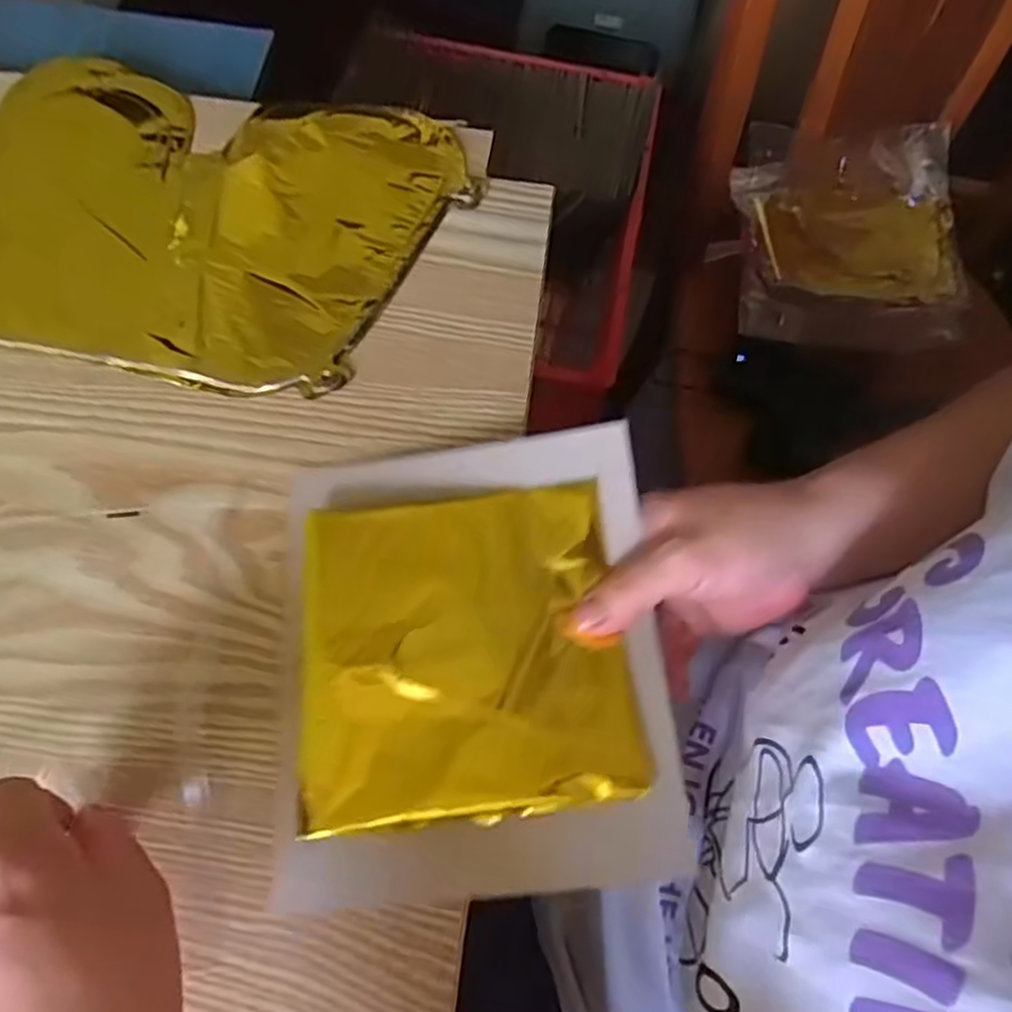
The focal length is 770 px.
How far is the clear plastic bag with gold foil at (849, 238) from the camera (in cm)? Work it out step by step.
Edge pixels: (740, 283), (968, 283)
True size ≈ 24.0 cm
Apparent size = 968 - 740 = 228 px
Distance from the camera = focal length × true size / apparent size = 770 × 24.0 / 228 = 81.1 cm
